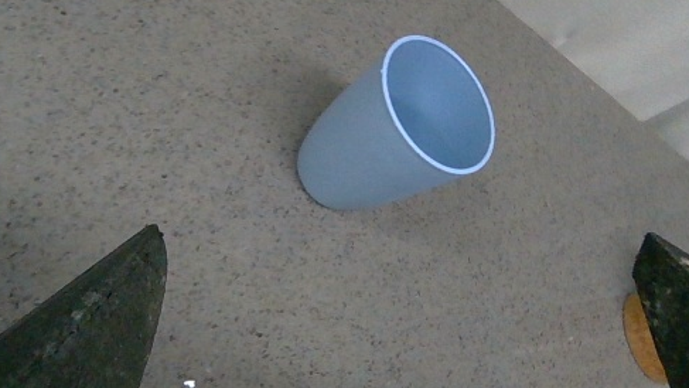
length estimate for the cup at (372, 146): 11.3 cm.
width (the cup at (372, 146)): 7.0 cm.
